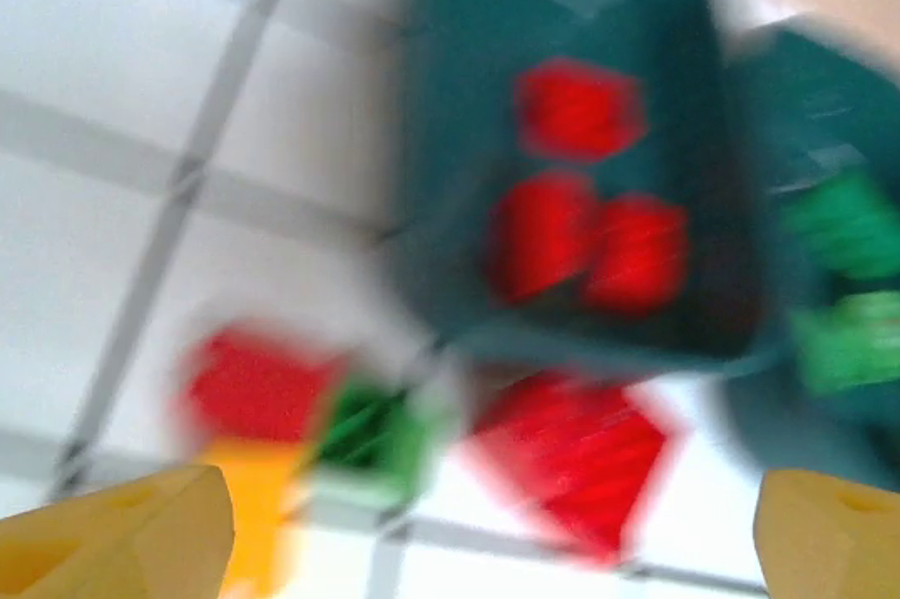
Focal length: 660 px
Q: Suppose a pointer is wrongly resting on the red lego at pixel x=641, y=238 instead of the tile at pixel x=46, y=240. To fix it, should it slide left or right in the picture?
A: right
B: left
A: B
Q: To put the red lego at pixel x=641, y=238 dead centre, is aiming the camera a bit more to the left the correct fix?
A: no
B: yes
A: A
Q: To put the tile at pixel x=46, y=240 at the image centre by sliding the object itself, should it move right or left?
A: left
B: right
A: B
